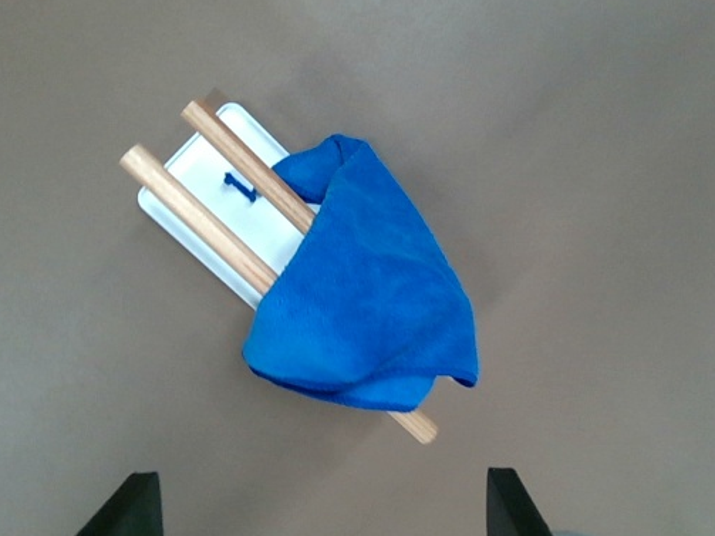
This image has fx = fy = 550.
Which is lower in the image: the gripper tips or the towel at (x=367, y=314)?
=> The gripper tips.
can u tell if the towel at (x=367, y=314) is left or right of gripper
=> Right.
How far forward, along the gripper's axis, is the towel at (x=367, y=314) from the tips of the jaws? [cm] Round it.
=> 16 cm.
